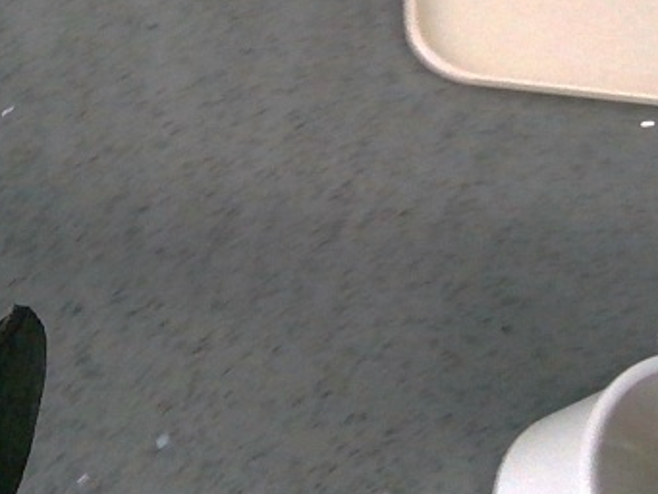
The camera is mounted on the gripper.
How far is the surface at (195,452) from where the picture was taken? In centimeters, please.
29.0 cm
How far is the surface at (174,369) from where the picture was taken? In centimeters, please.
29.9 cm
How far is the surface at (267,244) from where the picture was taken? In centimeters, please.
32.6 cm
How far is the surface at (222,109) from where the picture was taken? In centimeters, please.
34.6 cm
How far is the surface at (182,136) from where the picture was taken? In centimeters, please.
33.7 cm
